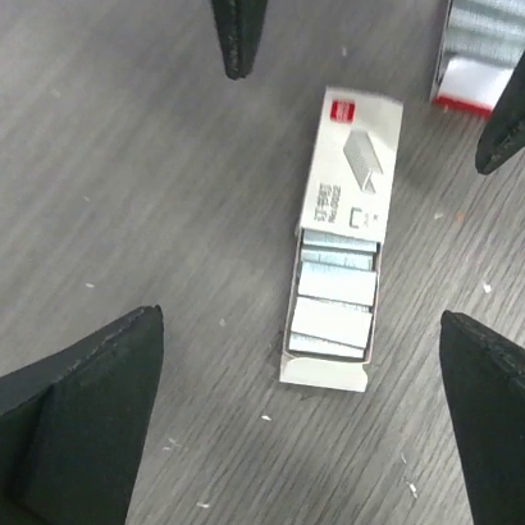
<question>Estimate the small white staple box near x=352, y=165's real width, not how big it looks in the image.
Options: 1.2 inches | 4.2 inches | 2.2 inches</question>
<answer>1.2 inches</answer>
